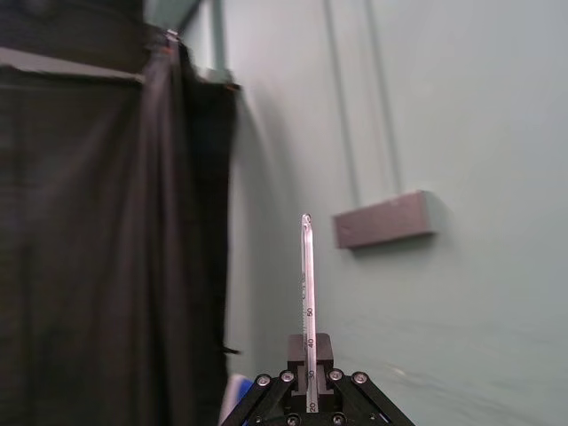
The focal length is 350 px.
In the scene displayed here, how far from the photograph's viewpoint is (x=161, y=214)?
1.02 metres

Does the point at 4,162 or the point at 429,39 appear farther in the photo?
the point at 4,162

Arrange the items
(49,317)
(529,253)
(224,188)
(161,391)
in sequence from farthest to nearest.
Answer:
(224,188) > (49,317) > (161,391) > (529,253)

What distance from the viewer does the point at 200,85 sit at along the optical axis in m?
1.25

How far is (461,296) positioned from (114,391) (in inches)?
40.46

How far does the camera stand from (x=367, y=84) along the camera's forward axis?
2.779 ft

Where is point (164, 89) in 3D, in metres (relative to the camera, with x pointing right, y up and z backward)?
(-0.372, 0.392, -1.052)

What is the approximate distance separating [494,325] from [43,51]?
2.70 m

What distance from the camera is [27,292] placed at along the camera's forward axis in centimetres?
103.4

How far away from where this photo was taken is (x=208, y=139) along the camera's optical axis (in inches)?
51.57

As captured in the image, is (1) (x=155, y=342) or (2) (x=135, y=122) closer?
(1) (x=155, y=342)

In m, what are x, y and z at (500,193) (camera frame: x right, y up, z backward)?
(0.368, 0.044, -0.600)

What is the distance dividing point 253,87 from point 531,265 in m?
1.07

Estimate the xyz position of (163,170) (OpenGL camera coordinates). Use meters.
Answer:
(-0.358, 0.139, -1.010)

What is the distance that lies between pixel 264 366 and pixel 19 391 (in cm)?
72.8

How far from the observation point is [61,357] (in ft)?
3.41

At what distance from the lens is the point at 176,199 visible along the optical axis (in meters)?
0.98

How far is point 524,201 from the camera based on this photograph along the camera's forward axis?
1.871ft

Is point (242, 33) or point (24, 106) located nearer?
point (24, 106)

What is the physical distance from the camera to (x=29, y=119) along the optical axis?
110.2 cm

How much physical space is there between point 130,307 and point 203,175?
0.51 metres

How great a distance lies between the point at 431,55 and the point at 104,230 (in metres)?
1.06

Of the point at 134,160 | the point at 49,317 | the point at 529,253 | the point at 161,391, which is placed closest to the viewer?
the point at 529,253
